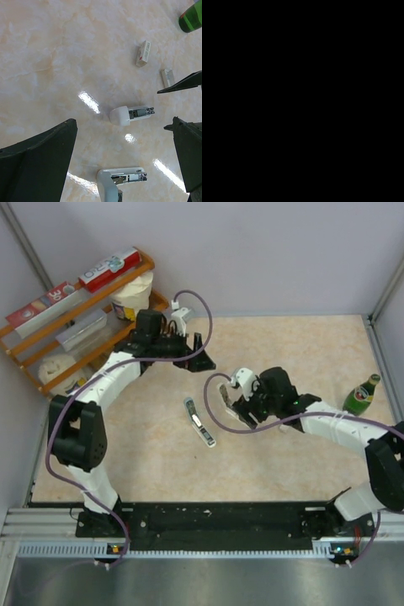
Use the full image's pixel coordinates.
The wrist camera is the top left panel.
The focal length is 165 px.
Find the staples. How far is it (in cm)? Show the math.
Position in the image: (143, 53)
Edge pixels: (140, 66), (146, 40)
Apparent size = sqrt((146 - 140)^2 + (66 - 40)^2) = 27 px
True size ≈ 6.1 cm
Distance from the camera = focal length * true size / apparent size = 165 * 6.1 / 27 = 37.3 cm
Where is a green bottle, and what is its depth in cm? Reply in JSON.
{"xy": [198, 14], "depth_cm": 45.6}
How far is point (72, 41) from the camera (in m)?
0.33
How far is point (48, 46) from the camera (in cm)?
30.2
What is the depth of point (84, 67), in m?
0.33
